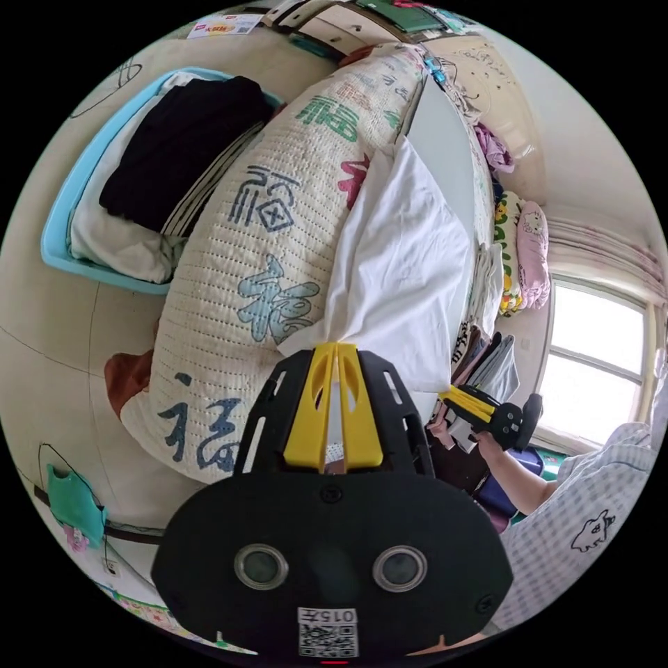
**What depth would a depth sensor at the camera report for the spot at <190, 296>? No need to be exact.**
The distance between the lens and the spot at <190, 296> is 12 cm.

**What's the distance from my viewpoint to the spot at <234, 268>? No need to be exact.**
The spot at <234, 268> appears at a camera distance of 13 cm.

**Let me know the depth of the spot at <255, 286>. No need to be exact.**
In this image, the depth of the spot at <255, 286> is roughly 14 cm.

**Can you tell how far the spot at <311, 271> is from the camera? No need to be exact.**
The distance between the lens and the spot at <311, 271> is 16 cm.

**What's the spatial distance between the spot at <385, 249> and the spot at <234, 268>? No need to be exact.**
Going straight from the spot at <385, 249> to the spot at <234, 268> covers 15 cm.

